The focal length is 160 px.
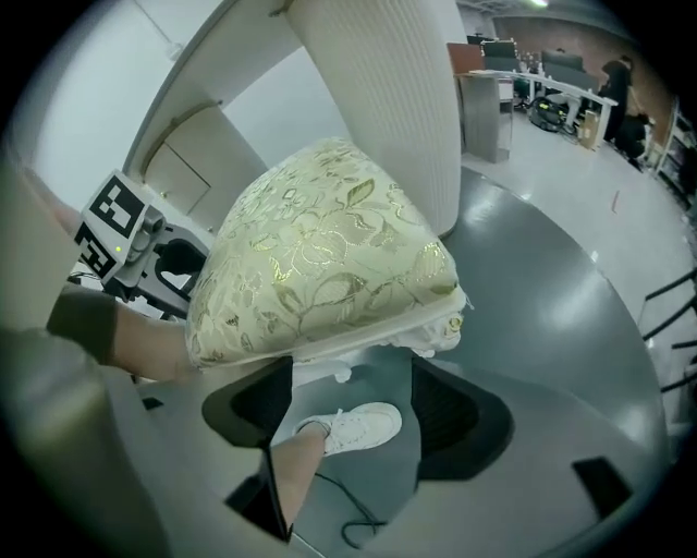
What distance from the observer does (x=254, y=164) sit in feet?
4.044

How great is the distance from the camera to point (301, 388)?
0.449 metres

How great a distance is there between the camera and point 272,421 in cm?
6.0

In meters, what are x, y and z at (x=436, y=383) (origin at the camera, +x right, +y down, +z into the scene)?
(0.038, 0.047, 0.060)

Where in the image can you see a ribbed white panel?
(381,97)

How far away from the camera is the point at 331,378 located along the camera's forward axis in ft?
1.403

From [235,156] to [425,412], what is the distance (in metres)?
2.045

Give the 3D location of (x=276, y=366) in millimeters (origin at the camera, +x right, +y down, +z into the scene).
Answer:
(-37, 45, 72)

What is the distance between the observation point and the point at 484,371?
0.290m

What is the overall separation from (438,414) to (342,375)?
15.17 inches

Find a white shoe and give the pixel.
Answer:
(366, 428)

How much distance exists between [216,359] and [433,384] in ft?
0.463

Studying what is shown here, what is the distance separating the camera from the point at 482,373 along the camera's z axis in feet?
0.949

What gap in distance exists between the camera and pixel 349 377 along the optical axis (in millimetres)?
399

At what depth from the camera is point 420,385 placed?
0.072m
